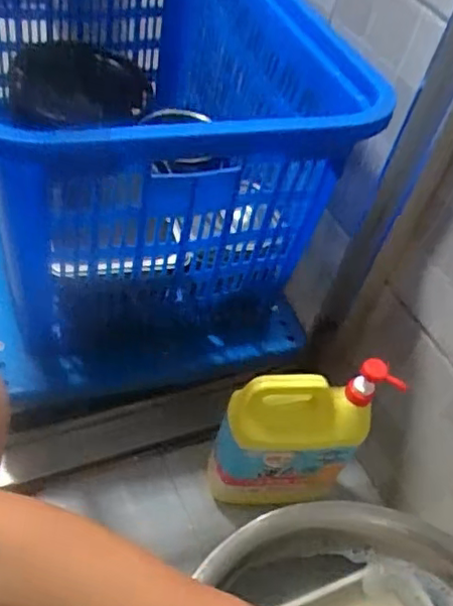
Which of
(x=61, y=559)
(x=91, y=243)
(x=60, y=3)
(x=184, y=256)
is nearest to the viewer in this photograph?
(x=61, y=559)

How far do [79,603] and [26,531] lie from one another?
0.054 m

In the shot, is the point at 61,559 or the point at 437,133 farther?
the point at 437,133

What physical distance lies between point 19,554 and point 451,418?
2.056ft

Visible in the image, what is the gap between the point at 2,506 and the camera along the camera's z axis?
370 millimetres

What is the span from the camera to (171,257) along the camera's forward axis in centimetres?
76.1

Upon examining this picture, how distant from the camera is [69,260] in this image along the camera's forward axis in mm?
722

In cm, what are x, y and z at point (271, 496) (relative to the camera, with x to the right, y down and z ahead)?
(6.5, 28.5, 91.1)

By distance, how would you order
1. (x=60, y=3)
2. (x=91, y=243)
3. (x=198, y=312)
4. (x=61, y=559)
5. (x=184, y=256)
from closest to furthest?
1. (x=61, y=559)
2. (x=91, y=243)
3. (x=184, y=256)
4. (x=198, y=312)
5. (x=60, y=3)

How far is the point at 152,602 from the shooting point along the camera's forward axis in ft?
1.227

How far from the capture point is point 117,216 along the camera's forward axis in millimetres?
663

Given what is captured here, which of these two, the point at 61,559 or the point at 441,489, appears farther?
the point at 441,489

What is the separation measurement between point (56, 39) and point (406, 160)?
0.732 metres

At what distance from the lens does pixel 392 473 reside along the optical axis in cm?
93.4

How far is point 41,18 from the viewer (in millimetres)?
1128

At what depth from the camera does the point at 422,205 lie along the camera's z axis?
82.5 cm

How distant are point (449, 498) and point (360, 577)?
155 millimetres

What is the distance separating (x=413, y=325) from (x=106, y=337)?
411 mm

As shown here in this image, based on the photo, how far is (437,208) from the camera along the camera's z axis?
805 mm

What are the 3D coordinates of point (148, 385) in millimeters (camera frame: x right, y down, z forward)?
(-118, 125, 926)

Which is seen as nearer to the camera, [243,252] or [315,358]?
[243,252]

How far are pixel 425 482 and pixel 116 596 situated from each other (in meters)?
0.594

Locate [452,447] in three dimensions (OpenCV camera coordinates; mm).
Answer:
(292, 188, 828)
